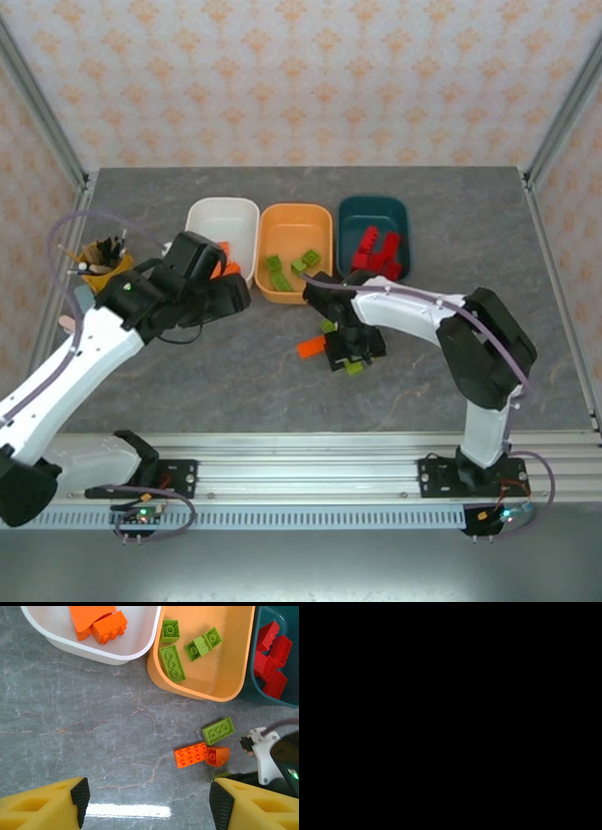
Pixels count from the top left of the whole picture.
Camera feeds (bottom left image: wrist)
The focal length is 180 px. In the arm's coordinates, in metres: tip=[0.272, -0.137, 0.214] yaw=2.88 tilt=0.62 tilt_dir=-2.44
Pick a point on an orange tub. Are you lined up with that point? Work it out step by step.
Orange tub: at (224, 676)
Going straight down, the gripper lands at: (100, 746)
Error right in the image ≈ 0.220 m
Error up in the image ≈ 0.122 m
Image right, in the arm's axes = (cos(yaw), sin(yaw)) = (cos(2.88), sin(2.88)) = (-0.966, 0.259)
Image up, in the arm's axes = (-sin(yaw), cos(yaw)) = (-0.259, -0.966)
Move = error right · image right + error up · image up = 0.220 · (-0.966, 0.259) + 0.122 · (-0.259, -0.966) = (-0.244, -0.061) m
Target = tip + move = (0.272, -0.137) + (-0.244, -0.061) = (0.028, -0.198) m
Length of the move = √((-0.244)² + (-0.061)²) = 0.252 m
Lined up (within 0.02 m)? 0.252 ≥ 0.02, so no
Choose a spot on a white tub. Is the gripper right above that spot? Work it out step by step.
White tub: at (94, 653)
Going straight down, the gripper lands at: (100, 746)
Error right in the image ≈ -0.016 m
Error up in the image ≈ 0.121 m
Image right, in the arm's axes = (cos(yaw), sin(yaw)) = (cos(2.88), sin(2.88)) = (-0.966, 0.259)
Image up, in the arm's axes = (-sin(yaw), cos(yaw)) = (-0.259, -0.966)
Move = error right · image right + error up · image up = -0.016 · (-0.966, 0.259) + 0.121 · (-0.259, -0.966) = (-0.016, -0.121) m
Target = tip + move = (0.272, -0.137) + (-0.016, -0.121) = (0.256, -0.258) m
Length of the move = √((-0.016)² + (-0.121)²) = 0.122 m
Lined up (within 0.02 m)? 0.122 ≥ 0.02, so no
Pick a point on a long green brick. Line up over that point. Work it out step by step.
Long green brick: at (219, 730)
Going straight down, the gripper lands at: (100, 746)
Error right in the image ≈ 0.220 m
Error up in the image ≈ 0.021 m
Image right, in the arm's axes = (cos(yaw), sin(yaw)) = (cos(2.88), sin(2.88)) = (-0.966, 0.259)
Image up, in the arm's axes = (-sin(yaw), cos(yaw)) = (-0.259, -0.966)
Move = error right · image right + error up · image up = 0.220 · (-0.966, 0.259) + 0.021 · (-0.259, -0.966) = (-0.218, 0.037) m
Target = tip + move = (0.272, -0.137) + (-0.218, 0.037) = (0.054, -0.100) m
Length of the move = √((-0.218)² + 0.037²) = 0.221 m
Already lined up (within 0.02 m)? 0.221 ≥ 0.02, so no
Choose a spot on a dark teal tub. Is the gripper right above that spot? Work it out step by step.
Dark teal tub: at (294, 690)
Going straight down, the gripper lands at: (100, 746)
Error right in the image ≈ 0.391 m
Error up in the image ≈ 0.103 m
Image right, in the arm's axes = (cos(yaw), sin(yaw)) = (cos(2.88), sin(2.88)) = (-0.966, 0.259)
Image up, in the arm's axes = (-sin(yaw), cos(yaw)) = (-0.259, -0.966)
Move = error right · image right + error up · image up = 0.391 · (-0.966, 0.259) + 0.103 · (-0.259, -0.966) = (-0.404, 0.002) m
Target = tip + move = (0.272, -0.137) + (-0.404, 0.002) = (-0.132, -0.135) m
Length of the move = √((-0.404)² + 0.002²) = 0.404 m
Lined up (within 0.02 m)? 0.404 ≥ 0.02, so no
